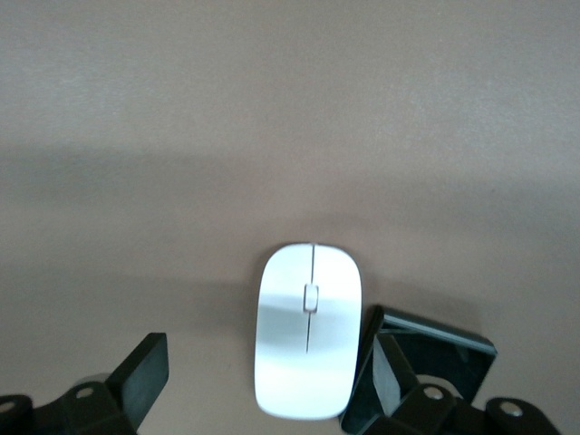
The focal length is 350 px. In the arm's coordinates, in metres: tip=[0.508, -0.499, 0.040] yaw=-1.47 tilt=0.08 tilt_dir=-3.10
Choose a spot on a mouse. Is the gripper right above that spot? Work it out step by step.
Mouse: pixel (307, 343)
Going straight down, the gripper lands at: (274, 328)
Error right in the picture ≈ 0.018 m
Error up in the picture ≈ -0.008 m
Picture right, in the arm's axes = (cos(yaw), sin(yaw)) = (cos(-1.47), sin(-1.47)) = (0.101, -0.995)
Picture up, in the arm's axes = (-sin(yaw), cos(yaw)) = (0.995, 0.101)
Move = error right * picture right + error up * picture up = 0.018 * (0.101, -0.995) + (-0.008) * (0.995, 0.101) = (-0.006, -0.019) m
Goal = tip + move = (0.508, -0.499) + (-0.006, -0.019) = (0.502, -0.518) m
Length of the move = sqrt((-0.006)^2 + (-0.019)^2) = 0.01992 m
Lined up (within 0.02 m)? 0.01992 < 0.02, so yes
